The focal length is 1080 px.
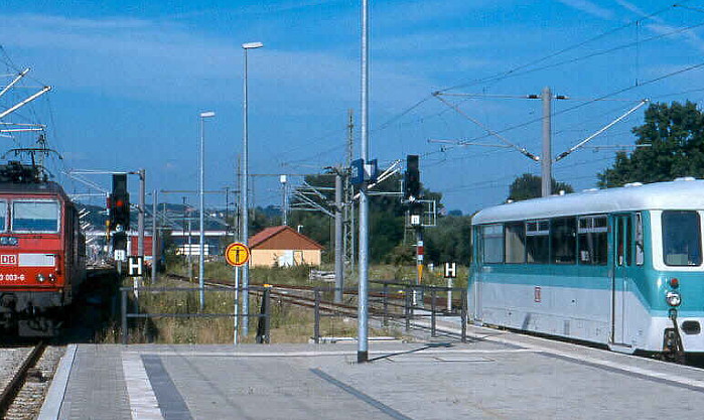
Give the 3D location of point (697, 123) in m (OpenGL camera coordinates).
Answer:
(23.30, 5.84, -72.83)

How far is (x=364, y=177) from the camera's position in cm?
1733

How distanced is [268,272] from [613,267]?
51653mm

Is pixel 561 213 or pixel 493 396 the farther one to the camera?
pixel 561 213

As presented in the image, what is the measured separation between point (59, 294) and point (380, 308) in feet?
46.9

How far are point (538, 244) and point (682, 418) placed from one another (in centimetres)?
1042

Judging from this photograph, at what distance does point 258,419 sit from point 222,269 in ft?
203

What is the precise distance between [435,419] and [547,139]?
1930 cm

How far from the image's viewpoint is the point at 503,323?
24.0 metres

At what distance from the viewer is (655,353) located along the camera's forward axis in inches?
749

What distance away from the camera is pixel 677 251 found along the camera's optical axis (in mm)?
17087

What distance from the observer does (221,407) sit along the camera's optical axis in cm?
1223

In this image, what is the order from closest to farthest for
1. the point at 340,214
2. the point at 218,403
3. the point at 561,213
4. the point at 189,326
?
the point at 218,403, the point at 561,213, the point at 189,326, the point at 340,214

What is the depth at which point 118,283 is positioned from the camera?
4586 centimetres

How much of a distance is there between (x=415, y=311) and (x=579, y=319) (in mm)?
14099

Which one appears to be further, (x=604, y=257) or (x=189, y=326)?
(x=189, y=326)

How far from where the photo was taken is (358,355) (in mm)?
17390

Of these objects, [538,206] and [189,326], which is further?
[189,326]

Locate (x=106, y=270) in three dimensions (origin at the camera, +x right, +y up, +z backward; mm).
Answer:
(-16845, -4142, -73675)

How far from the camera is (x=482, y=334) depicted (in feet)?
77.0

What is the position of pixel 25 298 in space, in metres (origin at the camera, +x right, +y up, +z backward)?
(-6.64, -1.80, -21.87)

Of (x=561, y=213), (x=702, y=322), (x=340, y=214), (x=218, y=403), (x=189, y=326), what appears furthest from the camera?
(x=340, y=214)

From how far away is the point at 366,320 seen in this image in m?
17.4
